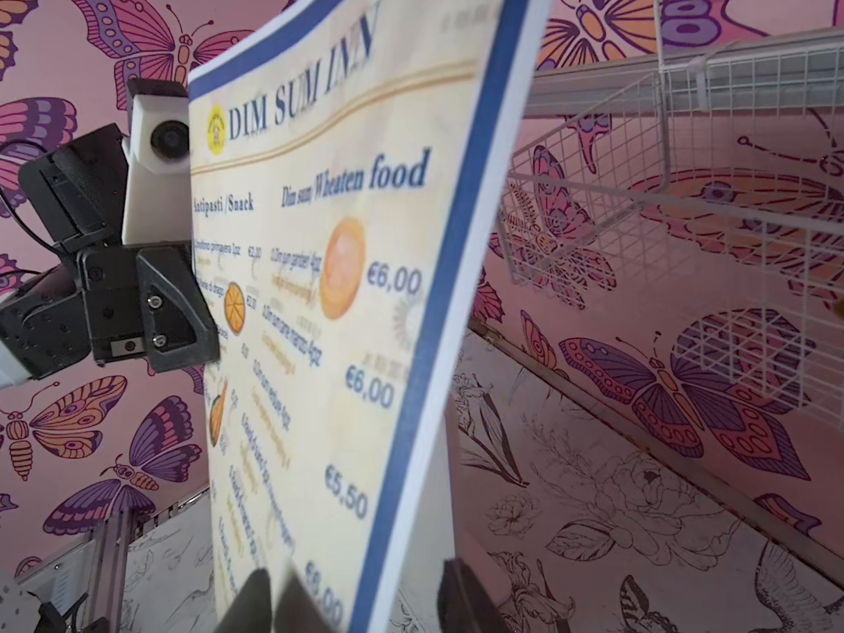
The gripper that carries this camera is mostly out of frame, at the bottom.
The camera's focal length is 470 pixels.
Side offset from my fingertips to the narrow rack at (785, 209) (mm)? My estimate is 303 mm right.
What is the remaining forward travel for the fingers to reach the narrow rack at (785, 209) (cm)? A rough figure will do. The narrow rack at (785, 209): 27 cm.
